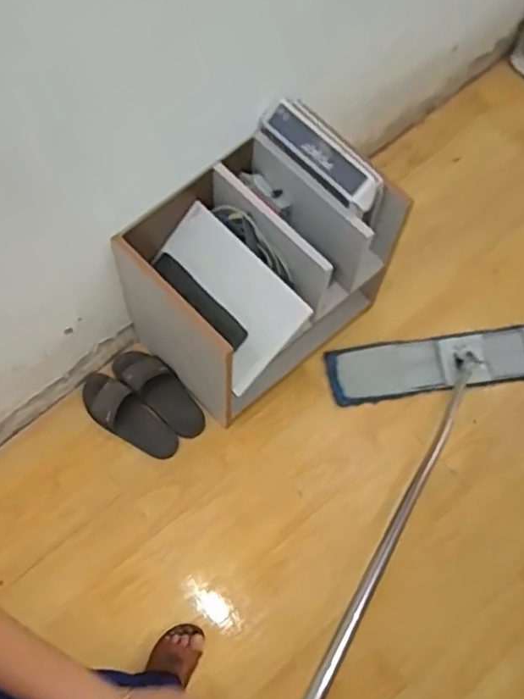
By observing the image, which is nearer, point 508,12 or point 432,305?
point 432,305

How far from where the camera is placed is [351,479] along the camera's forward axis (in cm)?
139.3

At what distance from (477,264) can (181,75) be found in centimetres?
91.3

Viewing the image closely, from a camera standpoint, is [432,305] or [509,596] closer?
[509,596]

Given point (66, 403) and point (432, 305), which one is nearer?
point (66, 403)

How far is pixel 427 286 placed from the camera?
167.6 cm

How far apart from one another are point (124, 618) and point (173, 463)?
0.356 m

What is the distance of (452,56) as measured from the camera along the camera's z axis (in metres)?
1.831

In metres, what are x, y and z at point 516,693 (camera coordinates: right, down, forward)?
(0.528, 0.706, 1.178)

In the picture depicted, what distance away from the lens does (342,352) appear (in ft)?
4.991

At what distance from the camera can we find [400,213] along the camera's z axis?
135.2cm

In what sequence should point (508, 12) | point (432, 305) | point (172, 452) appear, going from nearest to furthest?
point (172, 452) < point (432, 305) < point (508, 12)

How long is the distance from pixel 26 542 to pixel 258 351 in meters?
0.635

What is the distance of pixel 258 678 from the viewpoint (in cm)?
115.1

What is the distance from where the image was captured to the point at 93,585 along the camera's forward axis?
47.67 inches

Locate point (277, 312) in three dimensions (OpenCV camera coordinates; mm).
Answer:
(26, -56, 1293)

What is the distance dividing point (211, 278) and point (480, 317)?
2.332 ft

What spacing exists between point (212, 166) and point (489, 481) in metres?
0.883

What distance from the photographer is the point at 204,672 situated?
115.1 centimetres

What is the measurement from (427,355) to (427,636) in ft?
2.134

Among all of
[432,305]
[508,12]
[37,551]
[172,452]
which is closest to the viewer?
[37,551]

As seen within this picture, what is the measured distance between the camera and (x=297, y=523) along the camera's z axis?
1.325 meters

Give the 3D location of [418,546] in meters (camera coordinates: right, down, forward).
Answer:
(0.337, 0.431, 1.304)
